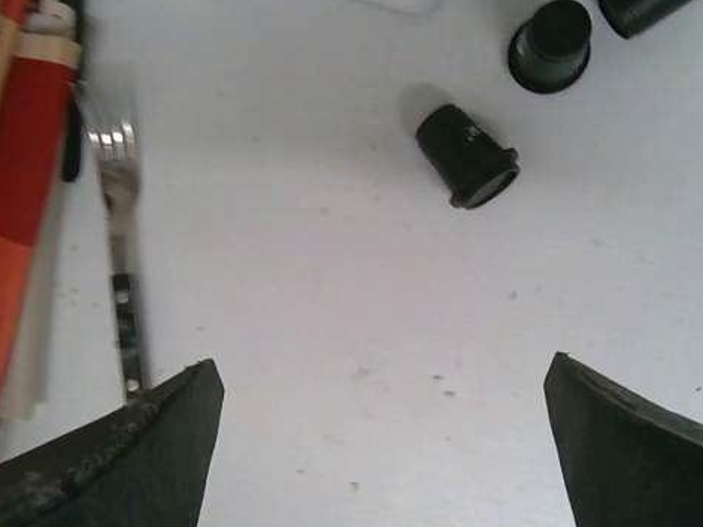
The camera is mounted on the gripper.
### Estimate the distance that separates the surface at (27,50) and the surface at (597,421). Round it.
about 32 cm

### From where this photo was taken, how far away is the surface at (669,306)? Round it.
about 27 cm

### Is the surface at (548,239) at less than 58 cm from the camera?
yes

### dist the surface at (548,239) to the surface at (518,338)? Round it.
about 5 cm

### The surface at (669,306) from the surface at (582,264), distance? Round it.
about 4 cm

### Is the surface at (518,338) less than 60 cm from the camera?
yes

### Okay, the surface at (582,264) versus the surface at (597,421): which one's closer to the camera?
the surface at (597,421)

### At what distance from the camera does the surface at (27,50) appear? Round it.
about 30 cm

